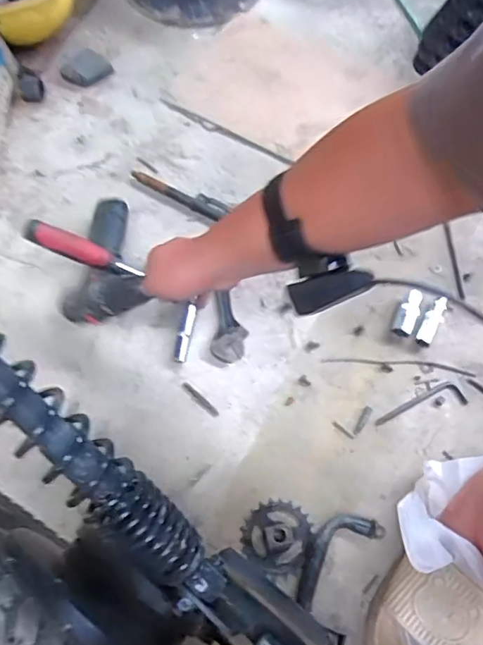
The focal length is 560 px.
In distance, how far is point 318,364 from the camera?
0.75 meters

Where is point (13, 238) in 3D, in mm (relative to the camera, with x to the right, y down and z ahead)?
(-330, -119, 820)

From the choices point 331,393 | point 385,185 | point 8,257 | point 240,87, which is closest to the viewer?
point 385,185

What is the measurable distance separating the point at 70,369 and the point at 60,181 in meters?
0.30

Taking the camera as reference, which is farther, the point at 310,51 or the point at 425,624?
the point at 310,51

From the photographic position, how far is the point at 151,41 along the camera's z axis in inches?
39.25

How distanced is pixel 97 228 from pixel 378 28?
0.65 m

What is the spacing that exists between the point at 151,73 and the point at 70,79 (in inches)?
5.30

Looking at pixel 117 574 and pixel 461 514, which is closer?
pixel 117 574

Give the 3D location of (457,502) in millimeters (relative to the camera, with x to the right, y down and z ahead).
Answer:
(242, 201, 606)

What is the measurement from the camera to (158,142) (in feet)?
2.96

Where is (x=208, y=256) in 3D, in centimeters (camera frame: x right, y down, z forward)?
(-2.9, -5.8, 50.4)

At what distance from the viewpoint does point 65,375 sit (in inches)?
29.20

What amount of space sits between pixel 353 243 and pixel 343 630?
0.46m

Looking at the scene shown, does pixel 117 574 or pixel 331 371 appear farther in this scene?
pixel 331 371

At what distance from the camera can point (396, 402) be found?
728mm

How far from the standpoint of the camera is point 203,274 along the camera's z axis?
0.51m

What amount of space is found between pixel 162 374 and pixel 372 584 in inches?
14.34

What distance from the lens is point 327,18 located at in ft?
3.39

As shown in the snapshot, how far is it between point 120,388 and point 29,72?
1.888 ft

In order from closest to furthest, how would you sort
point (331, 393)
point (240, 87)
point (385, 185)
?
point (385, 185) → point (331, 393) → point (240, 87)

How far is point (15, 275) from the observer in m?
0.81

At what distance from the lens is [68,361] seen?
748mm
